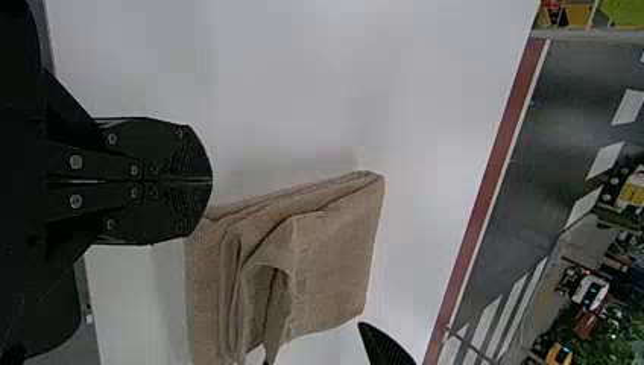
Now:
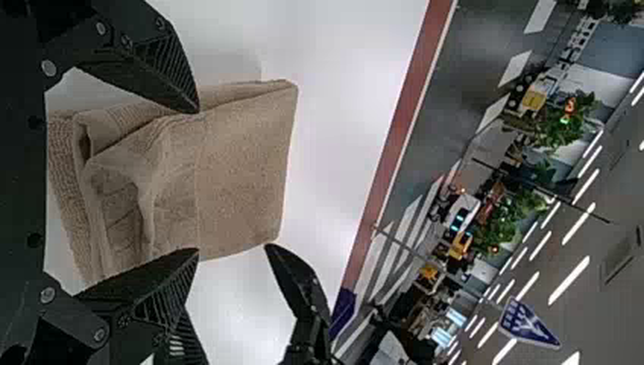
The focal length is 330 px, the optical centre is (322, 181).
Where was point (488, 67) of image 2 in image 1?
[573, 159]
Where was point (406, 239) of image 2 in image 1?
[485, 347]
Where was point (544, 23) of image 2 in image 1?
[635, 114]
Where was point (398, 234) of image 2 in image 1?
[475, 340]
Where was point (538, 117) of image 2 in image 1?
[642, 214]
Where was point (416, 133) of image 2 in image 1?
[493, 225]
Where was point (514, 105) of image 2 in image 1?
[609, 199]
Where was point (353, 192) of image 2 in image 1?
[429, 288]
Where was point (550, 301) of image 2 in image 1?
out of view
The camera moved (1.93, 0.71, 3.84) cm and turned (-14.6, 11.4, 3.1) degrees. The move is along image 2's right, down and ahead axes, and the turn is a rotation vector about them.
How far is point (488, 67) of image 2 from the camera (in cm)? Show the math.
In image 1: (573, 159)
Lens distortion: small
Without the rotation = (573, 159) rotated by (14.6, -11.4, -3.1) degrees = (488, 68)
Parallax in y = 68 - 67 = 1 px, too small to triangulate
Estimated depth ≈ 452.4 cm
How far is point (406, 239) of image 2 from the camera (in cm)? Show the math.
In image 1: (485, 347)
Lens distortion: small
Without the rotation = (485, 347) rotated by (14.6, -11.4, -3.1) degrees = (405, 238)
Parallax in x = 405 - 406 = -1 px, too small to triangulate
Estimated depth ≈ 552.8 cm
